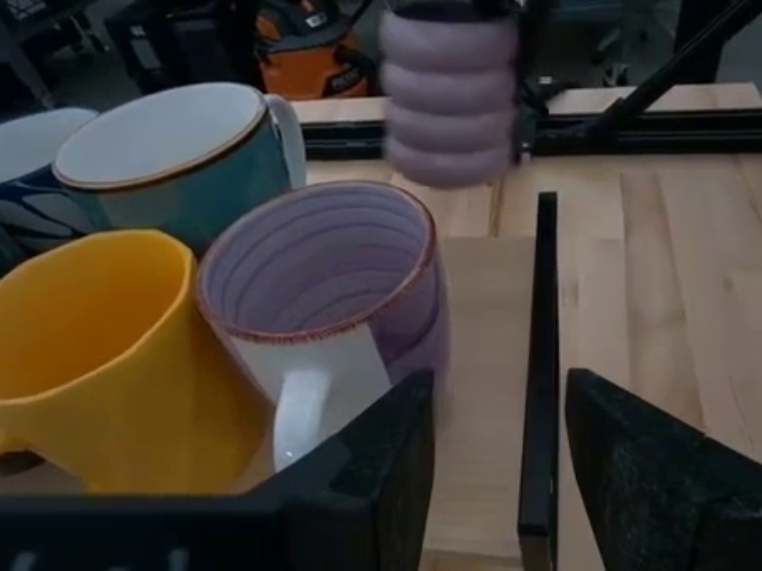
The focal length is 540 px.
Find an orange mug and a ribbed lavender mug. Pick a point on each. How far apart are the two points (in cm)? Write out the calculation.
Orange mug: at (80, 360), depth ~ 22.6 cm
Ribbed lavender mug: at (320, 280), depth ~ 23.3 cm
Difference across the image ~ 10.6 cm
Depth difference = 23.3 - 22.6 = 0.7 cm
Total distance = sqrt(difference across the image**2 + depth difference**2) = sqrt(10.6**2 + 0.7**2) = 10.6 cm
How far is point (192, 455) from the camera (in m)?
0.215
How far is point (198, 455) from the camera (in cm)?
21.8
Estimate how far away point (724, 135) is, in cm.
68.4
